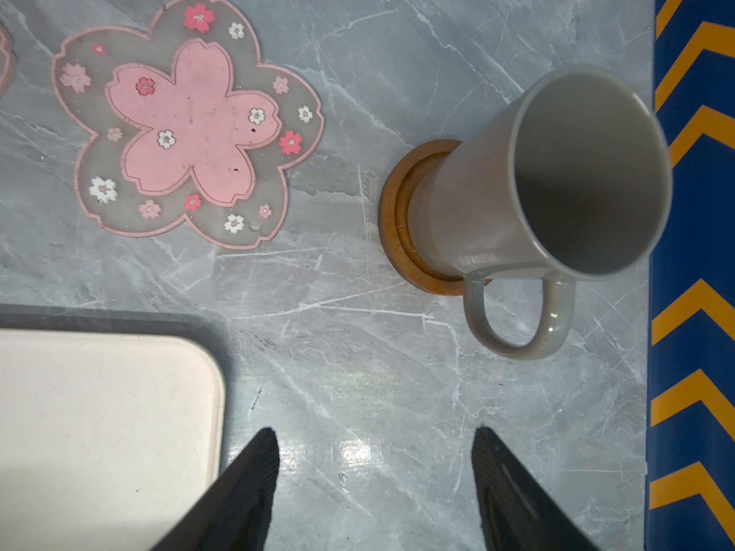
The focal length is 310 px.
what is distance of the tall grey mug seen at <565, 191> to the camera
[centimetres]
17.4
what depth is the point at <411, 356> at
[centimetres]
23.2
From this vantage point, how far off is the dark-brown wooden coaster seen at <392, 224>? [centimetres]
21.7
Estimate the distance between the camera and the point at <98, 487>. [centimetres]
18.7
